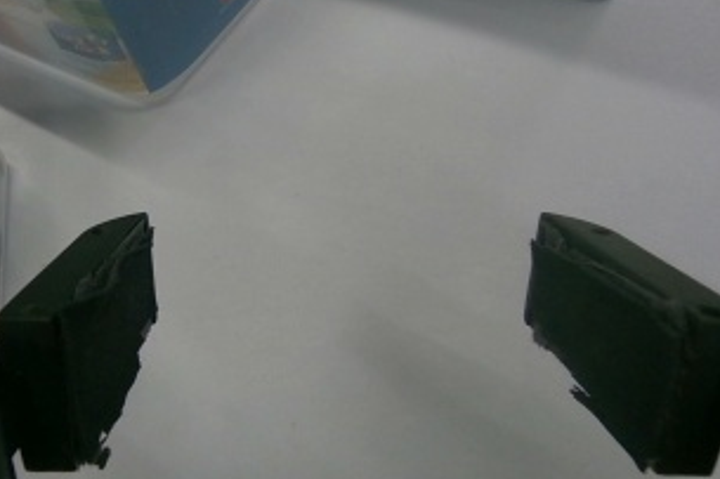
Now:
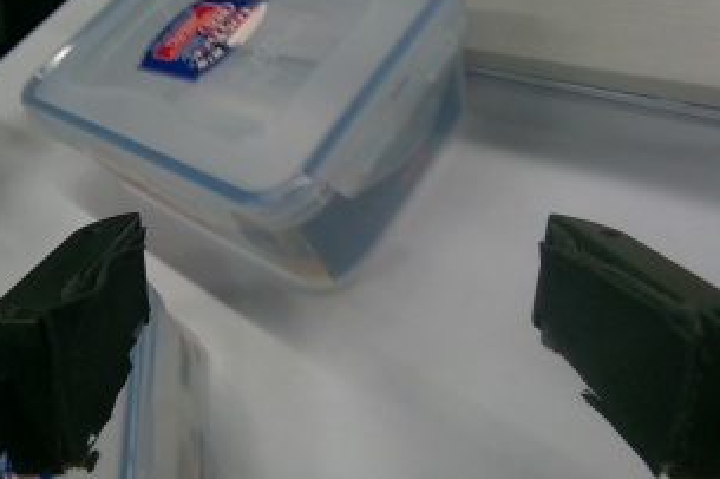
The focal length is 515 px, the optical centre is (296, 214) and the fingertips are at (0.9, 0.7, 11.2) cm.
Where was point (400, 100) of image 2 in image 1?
out of view
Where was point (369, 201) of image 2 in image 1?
out of view
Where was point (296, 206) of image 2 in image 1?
out of view
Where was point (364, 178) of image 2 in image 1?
out of view
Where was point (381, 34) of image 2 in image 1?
out of view
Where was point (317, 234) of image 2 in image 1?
[126, 23]
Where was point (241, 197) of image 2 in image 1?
out of view
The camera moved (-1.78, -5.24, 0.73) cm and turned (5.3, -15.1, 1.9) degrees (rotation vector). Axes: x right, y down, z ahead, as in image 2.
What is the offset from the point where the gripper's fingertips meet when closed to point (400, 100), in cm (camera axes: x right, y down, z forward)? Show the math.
In image 1: out of view, so can't triangulate
Depth ~ 16.9 cm
Right of the camera = (x - centre x) * depth / focal length = (400 - 296) * 16.9 / 515 = 3.4 cm
Down from the camera = (y - centre y) * depth / focal length = (100 - 214) * 16.9 / 515 = -3.7 cm
From the fingertips = (right, down, depth) - fingertips = (3.4, -3.7, 16.9) - (0.9, 0.7, 11.2) = (2.5, -4.4, 5.7) cm
Between the fingers? no
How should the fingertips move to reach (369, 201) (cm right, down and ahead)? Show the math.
In image 1: out of view, so can't triangulate
Depth ~ 19.2 cm
Right of the camera = (x - centre x) * depth / focal length = (369 - 296) * 19.2 / 515 = 2.7 cm
Down from the camera = (y - centre y) * depth / focal length = (201 - 214) * 19.2 / 515 = -0.5 cm
From the fingertips = (right, down, depth) - fingertips = (2.7, -0.5, 19.2) - (0.9, 0.7, 11.2) = (1.8, -1.2, 8.0) cm
Between the fingers? no
